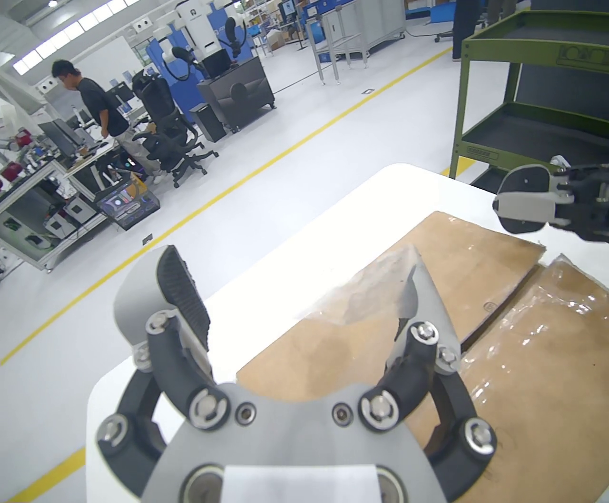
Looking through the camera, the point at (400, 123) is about 1.9 metres away.
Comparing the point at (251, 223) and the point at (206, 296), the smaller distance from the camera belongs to the point at (206, 296).
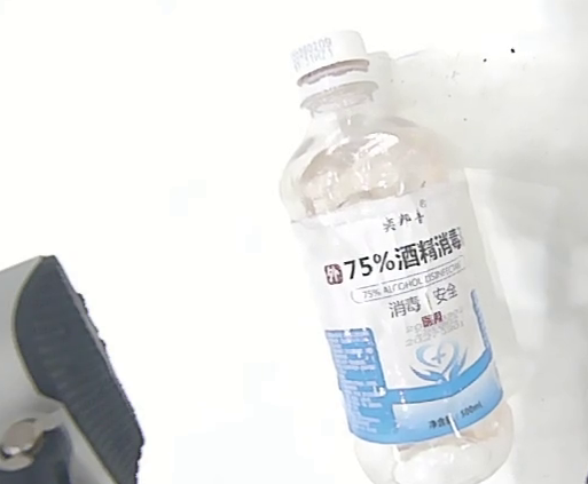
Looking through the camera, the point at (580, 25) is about 0.2 metres away.
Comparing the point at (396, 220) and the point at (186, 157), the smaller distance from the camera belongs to the point at (396, 220).
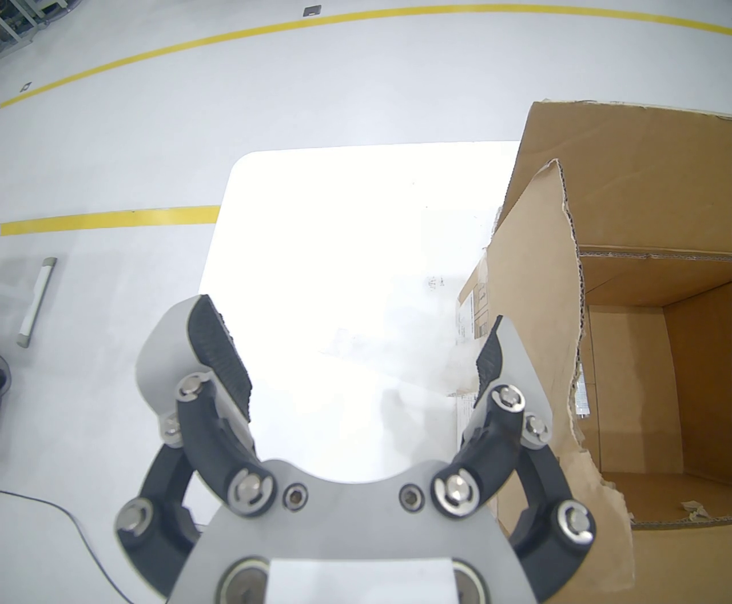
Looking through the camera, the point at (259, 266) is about 0.5 metres away.
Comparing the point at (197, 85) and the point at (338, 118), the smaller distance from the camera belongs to the point at (338, 118).
